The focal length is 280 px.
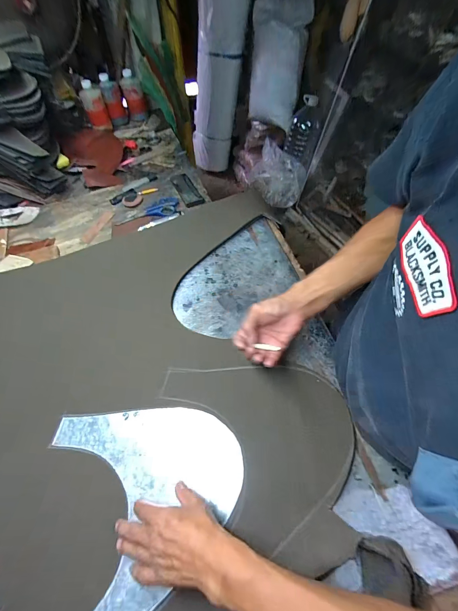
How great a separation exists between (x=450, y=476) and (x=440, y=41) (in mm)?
1484

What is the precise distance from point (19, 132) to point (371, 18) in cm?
149.6

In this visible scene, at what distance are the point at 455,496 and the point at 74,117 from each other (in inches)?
52.82

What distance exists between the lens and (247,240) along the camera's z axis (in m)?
0.66

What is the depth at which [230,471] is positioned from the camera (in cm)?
43.3

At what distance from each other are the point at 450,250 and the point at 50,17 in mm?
1334

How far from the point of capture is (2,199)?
0.85 meters

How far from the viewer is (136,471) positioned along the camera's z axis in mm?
430

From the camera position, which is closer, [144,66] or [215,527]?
[215,527]

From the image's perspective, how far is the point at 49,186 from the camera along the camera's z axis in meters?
0.81

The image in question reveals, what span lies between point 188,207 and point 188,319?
1.190 ft

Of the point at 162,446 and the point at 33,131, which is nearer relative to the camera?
the point at 162,446

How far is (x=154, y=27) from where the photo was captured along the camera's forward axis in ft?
3.25

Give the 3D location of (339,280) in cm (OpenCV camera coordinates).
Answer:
(17.3, -4.0, 43.4)

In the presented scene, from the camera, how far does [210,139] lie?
2.01m

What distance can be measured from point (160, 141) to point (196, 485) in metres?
1.06

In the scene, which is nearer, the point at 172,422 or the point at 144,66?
the point at 172,422

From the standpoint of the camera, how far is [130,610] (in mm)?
351

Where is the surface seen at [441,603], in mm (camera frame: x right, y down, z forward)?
(263, 369, 344)

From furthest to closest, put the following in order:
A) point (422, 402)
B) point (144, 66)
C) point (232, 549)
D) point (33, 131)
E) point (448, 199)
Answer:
point (144, 66), point (33, 131), point (232, 549), point (422, 402), point (448, 199)

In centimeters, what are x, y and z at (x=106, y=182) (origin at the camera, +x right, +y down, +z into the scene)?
(-38.4, -38.7, 87.2)

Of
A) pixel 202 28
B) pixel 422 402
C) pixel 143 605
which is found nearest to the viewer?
pixel 422 402

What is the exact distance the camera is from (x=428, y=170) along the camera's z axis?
22.3 centimetres
